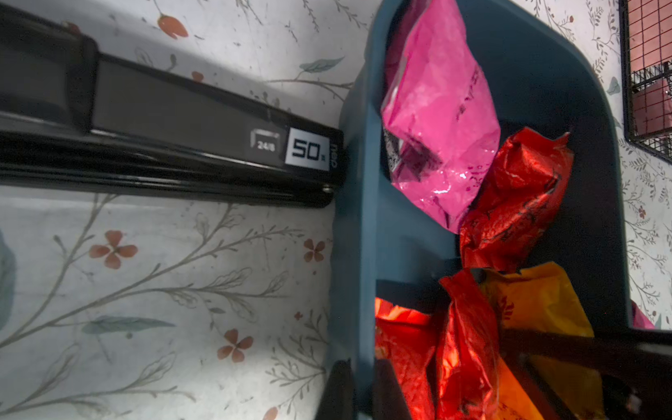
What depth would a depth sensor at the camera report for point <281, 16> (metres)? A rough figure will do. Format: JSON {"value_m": 0.15}
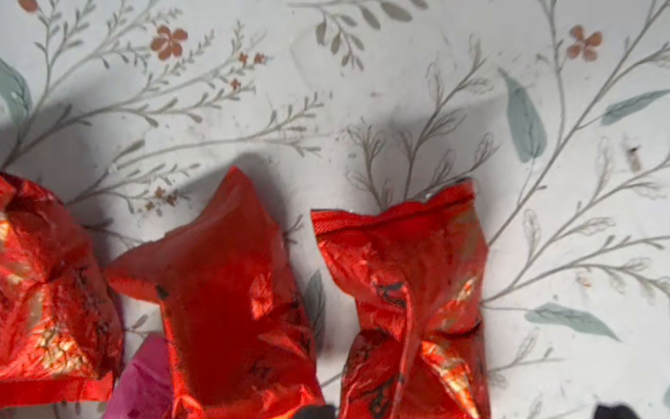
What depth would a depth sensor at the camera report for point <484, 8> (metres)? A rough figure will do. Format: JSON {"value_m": 0.20}
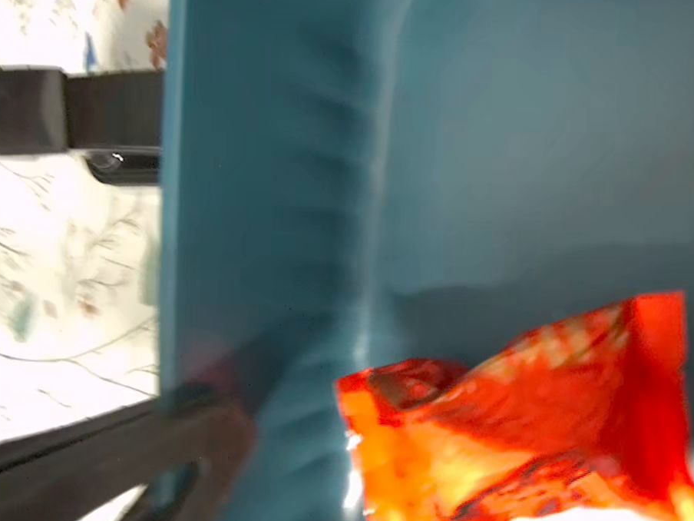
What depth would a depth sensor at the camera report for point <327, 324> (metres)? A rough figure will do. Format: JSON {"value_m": 0.17}
